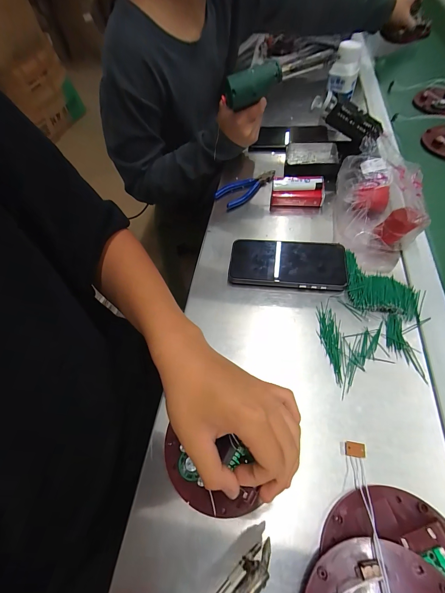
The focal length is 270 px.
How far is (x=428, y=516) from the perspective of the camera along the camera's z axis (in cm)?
22.9

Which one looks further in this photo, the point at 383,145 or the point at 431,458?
the point at 383,145

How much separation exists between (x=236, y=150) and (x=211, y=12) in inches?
14.47

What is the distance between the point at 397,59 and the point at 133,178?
82.1 centimetres

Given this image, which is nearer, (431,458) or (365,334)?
(431,458)

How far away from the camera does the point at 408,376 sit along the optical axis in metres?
0.300

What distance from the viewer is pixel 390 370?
1.001 feet

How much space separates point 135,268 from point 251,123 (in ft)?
1.154

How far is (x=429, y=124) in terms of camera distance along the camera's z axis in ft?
1.730

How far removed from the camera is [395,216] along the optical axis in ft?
1.206

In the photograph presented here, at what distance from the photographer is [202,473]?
8.78 inches

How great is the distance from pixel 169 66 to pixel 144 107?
0.090 m

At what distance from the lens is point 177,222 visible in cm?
93.0

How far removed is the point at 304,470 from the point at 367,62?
1051mm

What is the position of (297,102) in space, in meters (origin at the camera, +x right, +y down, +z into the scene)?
(0.177, -0.458, 0.631)

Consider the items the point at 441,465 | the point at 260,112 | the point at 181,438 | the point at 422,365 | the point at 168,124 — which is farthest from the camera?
the point at 168,124

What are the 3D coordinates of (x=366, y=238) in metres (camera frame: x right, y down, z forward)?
(0.212, -0.086, 0.395)

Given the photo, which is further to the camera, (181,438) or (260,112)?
(260,112)

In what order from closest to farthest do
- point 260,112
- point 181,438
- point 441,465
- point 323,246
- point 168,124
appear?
point 181,438
point 441,465
point 323,246
point 260,112
point 168,124

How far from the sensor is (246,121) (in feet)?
1.575

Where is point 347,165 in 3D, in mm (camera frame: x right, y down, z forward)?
(202, -211, 432)

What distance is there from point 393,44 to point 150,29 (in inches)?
28.14

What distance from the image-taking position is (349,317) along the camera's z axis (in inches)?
13.59
